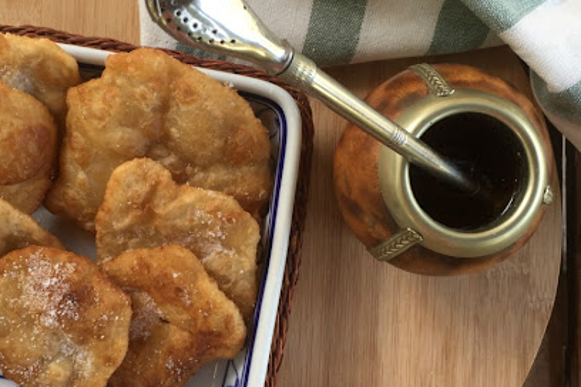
> Looking at this photo, is point (151, 360) farther from the camera than the metal bombilla straw?
yes
> What's the straight distance from the metal bombilla straw at (248, 40) over to the gold metal rim on gourd at (516, 211), in cm?
13.4
> distance camera the gold metal rim on gourd
Use cm.
50.4
> Report the point-to-point distance between the fried dough pastry at (158, 134) and point (454, 347). Use cm.
17.2
> distance camera the fried dough pastry at (158, 134)
Use cm.
54.8
